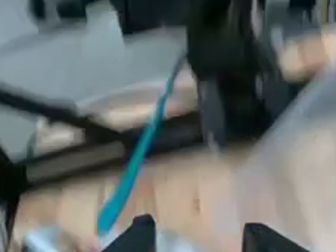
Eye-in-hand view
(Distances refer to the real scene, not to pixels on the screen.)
Euclidean the spot at 164,167–the spot at 144,227	567 millimetres
Euclidean the spot at 137,117–the spot at 47,180	171 millimetres
Euclidean the spot at 101,37–the spot at 33,136	2160 millimetres
depth gap the spot at 47,180 vs the spot at 144,227	616 millimetres
viewer distance to the spot at 179,152	676 millimetres
